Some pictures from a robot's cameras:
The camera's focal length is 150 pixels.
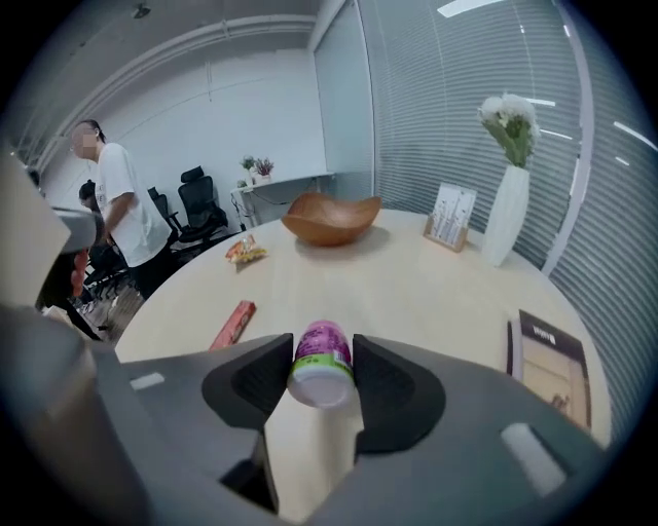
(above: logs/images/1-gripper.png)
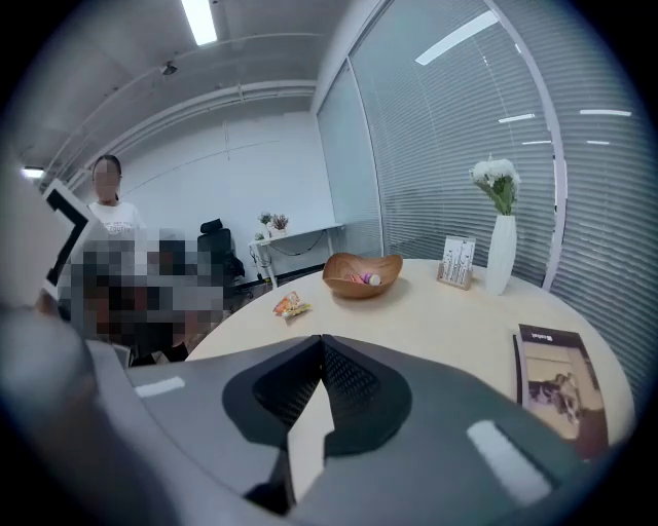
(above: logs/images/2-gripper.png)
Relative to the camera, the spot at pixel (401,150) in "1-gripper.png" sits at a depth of 72.3cm.
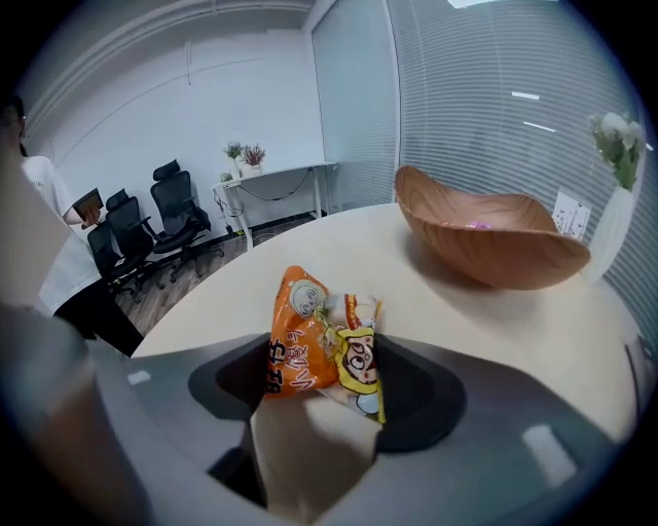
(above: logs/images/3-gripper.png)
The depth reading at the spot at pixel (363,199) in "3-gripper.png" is 126.4cm.
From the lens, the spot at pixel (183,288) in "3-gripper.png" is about 119.1cm away.
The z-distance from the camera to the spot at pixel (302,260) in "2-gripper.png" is 229.6cm.
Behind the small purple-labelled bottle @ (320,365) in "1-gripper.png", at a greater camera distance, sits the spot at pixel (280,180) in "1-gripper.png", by 147.0cm.
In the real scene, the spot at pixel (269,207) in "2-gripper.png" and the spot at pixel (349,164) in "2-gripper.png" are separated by 119.5cm, point to point.
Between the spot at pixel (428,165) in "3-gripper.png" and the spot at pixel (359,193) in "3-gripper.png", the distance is 68.0cm.
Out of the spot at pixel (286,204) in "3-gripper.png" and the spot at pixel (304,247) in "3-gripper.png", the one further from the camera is the spot at pixel (286,204) in "3-gripper.png".
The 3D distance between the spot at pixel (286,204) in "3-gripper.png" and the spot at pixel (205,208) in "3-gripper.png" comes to 96.9cm.
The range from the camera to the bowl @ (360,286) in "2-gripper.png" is 34.3cm.
